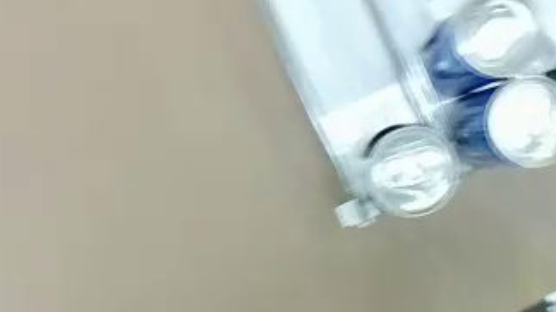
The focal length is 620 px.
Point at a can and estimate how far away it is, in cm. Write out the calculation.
Pixel: (519, 120)
Endpoints: (514, 81), (514, 165)
Size in the image = 165 - 81 = 84 px
True size: about 4.7 cm
Distance from the camera = focal length * true size / size in the image = 620 * 4.7 / 84 = 34.7 cm
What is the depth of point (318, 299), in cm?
49.2
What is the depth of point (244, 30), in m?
0.472
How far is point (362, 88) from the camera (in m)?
0.467
